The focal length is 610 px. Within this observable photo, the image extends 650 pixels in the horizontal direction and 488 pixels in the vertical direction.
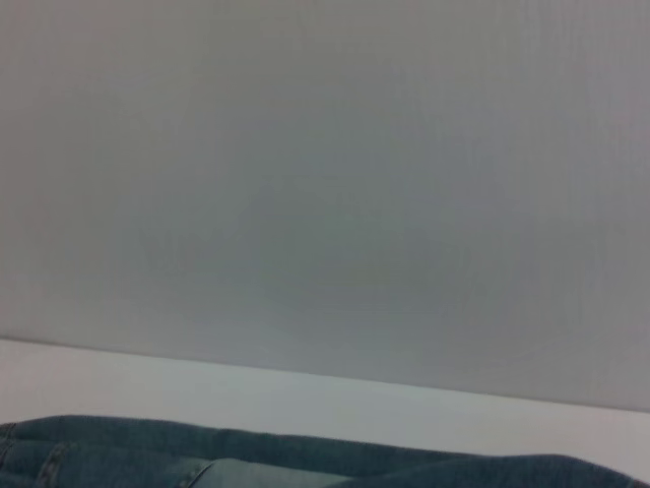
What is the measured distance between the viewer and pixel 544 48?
285mm

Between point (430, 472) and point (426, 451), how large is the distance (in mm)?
43

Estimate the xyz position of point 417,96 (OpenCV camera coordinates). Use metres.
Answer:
(0.044, -0.077, 0.319)

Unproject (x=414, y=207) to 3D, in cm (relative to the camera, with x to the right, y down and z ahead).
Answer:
(4.8, -2.2, 35.4)

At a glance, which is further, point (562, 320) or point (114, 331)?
point (114, 331)

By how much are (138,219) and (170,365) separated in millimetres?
138

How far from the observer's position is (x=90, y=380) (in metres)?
0.528

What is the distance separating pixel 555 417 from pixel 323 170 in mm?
200

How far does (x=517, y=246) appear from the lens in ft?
1.120

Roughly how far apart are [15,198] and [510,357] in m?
0.398

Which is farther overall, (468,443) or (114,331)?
(114,331)

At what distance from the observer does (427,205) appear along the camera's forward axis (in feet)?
1.149

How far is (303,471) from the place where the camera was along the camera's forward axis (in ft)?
1.134

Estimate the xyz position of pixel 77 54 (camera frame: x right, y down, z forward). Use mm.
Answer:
(-161, -121, 394)

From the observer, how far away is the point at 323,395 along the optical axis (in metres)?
0.433

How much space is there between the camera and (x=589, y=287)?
13.29 inches

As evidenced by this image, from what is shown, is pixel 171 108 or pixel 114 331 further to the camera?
pixel 114 331

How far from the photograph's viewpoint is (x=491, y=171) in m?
0.325

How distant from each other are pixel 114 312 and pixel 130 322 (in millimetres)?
17

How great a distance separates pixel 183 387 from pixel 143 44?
259 mm

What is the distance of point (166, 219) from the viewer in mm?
440
